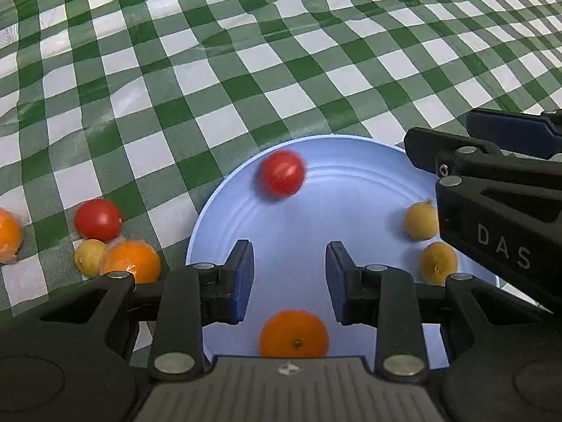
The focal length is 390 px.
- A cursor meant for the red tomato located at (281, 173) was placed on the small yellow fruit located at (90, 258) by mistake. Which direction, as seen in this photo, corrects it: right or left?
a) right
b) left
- a
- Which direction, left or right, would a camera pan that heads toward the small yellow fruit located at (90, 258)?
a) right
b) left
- b
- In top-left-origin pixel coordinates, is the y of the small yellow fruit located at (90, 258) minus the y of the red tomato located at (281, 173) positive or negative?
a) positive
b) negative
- a
